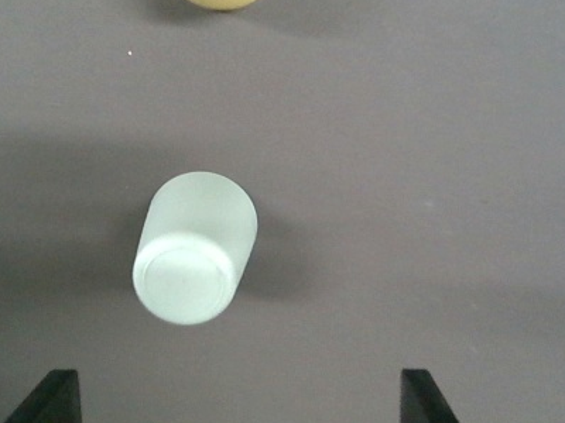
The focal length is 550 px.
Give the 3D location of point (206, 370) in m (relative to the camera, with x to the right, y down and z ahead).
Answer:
(-0.058, 0.121, 0.418)

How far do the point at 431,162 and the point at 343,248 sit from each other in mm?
83

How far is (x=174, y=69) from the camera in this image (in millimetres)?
341

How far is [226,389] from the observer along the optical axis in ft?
1.391

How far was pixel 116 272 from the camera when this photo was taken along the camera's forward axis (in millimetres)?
387

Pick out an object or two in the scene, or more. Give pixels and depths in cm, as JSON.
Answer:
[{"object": "pale mint plastic cup", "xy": [195, 248], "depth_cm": 27.7}]

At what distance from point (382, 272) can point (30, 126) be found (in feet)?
0.850

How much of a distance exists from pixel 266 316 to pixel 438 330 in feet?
0.421

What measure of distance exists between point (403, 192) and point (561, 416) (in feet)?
0.764

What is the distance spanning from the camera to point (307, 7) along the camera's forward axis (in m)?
0.330

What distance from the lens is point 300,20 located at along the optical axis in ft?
1.092

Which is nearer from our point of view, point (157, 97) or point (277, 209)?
point (157, 97)

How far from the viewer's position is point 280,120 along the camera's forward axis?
35.4 cm

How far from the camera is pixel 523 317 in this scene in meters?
0.408

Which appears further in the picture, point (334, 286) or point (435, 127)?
point (334, 286)

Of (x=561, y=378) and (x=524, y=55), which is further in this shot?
(x=561, y=378)

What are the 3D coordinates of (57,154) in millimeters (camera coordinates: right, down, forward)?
(-150, -38, 357)

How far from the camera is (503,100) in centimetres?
35.3
